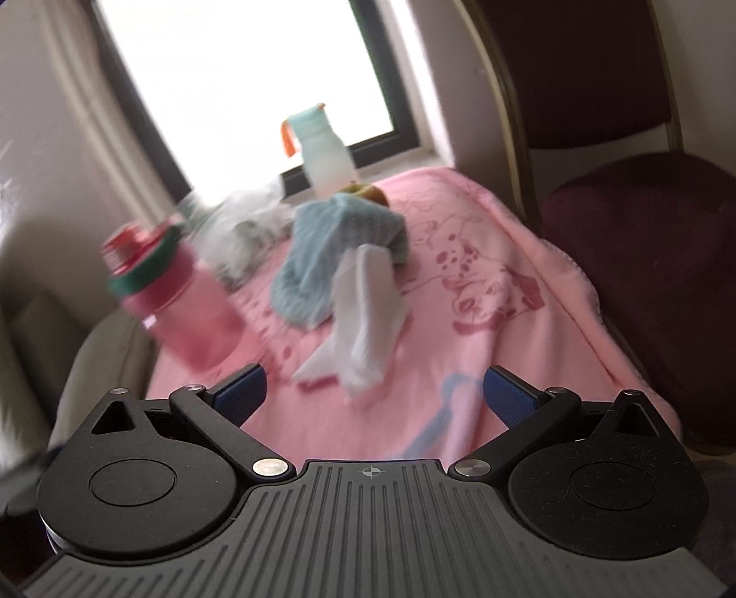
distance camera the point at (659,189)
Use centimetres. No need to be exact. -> 31
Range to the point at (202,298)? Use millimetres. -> 238
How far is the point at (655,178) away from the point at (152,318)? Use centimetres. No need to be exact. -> 58
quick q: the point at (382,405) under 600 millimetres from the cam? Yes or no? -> Yes
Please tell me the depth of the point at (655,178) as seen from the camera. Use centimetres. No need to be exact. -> 33
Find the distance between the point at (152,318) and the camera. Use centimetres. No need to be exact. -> 22
